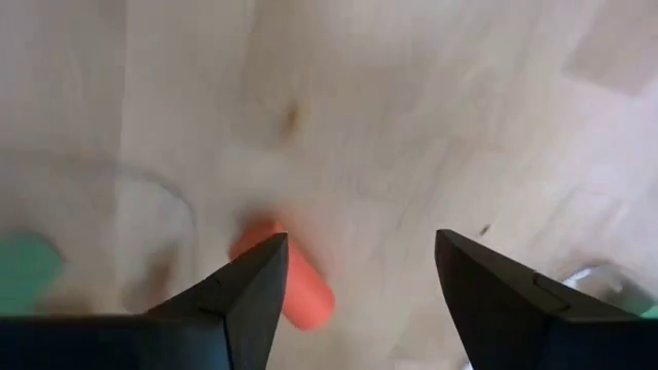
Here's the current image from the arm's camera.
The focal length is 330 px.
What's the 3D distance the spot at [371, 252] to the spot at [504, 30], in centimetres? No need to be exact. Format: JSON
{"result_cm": 13}
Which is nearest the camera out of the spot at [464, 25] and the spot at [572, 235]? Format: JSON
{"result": "spot at [464, 25]"}
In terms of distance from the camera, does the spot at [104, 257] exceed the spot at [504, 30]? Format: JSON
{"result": true}
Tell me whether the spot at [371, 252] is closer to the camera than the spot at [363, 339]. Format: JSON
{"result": true}
